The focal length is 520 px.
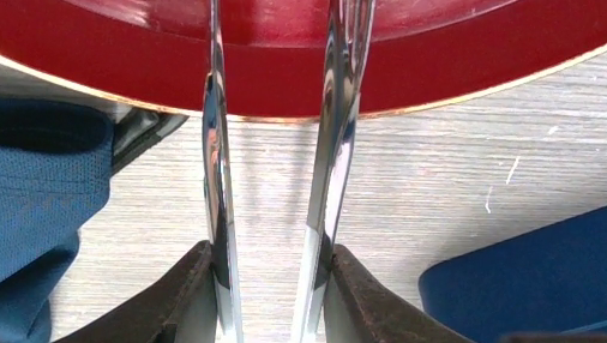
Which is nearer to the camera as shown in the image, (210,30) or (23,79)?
(210,30)

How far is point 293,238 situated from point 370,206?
4.2 centimetres

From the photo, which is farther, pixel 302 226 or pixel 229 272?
pixel 302 226

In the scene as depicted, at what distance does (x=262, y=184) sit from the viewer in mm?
222

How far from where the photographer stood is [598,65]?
0.613 feet

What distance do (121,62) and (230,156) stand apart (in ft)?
0.22

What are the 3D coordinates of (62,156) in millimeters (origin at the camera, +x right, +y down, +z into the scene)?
(-78, -5, 165)

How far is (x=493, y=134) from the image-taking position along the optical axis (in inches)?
8.25

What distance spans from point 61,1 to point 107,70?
0.02 meters

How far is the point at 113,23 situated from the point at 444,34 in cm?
10.0

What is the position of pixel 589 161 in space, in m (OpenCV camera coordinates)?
(0.121, -0.004, 0.225)

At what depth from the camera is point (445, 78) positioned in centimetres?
15.8

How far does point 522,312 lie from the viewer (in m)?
0.25

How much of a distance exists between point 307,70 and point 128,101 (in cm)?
5.5

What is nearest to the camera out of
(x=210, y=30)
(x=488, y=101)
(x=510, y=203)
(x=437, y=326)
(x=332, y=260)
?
(x=437, y=326)

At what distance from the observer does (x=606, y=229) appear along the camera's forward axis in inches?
9.71

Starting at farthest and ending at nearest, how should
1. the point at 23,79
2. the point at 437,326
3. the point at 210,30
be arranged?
the point at 23,79 > the point at 210,30 > the point at 437,326

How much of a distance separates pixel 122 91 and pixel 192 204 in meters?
0.09

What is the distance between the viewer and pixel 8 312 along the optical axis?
22.8 cm

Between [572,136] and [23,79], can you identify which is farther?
[572,136]

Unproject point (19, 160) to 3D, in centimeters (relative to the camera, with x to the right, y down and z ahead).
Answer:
(-9.1, -0.4, 16.1)

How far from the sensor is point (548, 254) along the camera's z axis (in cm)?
25.4

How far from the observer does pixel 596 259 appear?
242 mm
